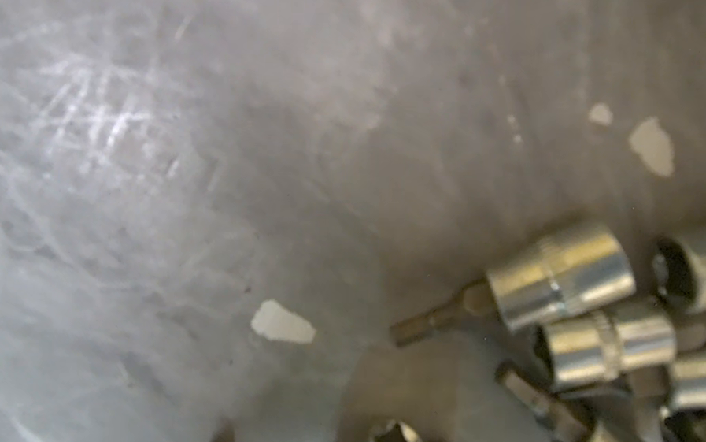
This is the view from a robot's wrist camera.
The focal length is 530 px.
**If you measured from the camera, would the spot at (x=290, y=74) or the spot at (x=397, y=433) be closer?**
The spot at (x=290, y=74).

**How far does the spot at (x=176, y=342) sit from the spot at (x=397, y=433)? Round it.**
Around 0.04 metres.

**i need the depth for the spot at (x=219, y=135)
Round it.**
Around 0.07 metres.

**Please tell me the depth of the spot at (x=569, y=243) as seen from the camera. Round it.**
Around 0.08 metres.

